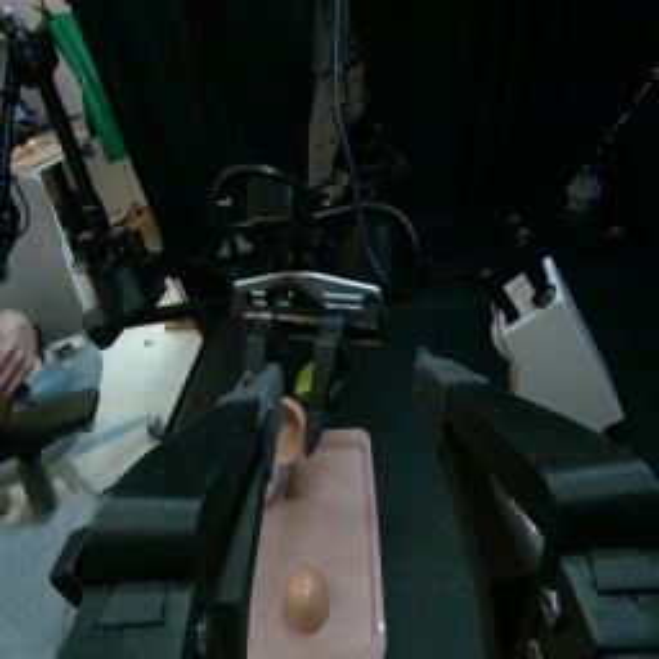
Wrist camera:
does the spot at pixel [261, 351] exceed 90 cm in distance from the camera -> no
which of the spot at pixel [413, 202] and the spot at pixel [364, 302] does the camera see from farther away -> spot at pixel [413, 202]
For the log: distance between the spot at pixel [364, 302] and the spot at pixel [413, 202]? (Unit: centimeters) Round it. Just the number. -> 56
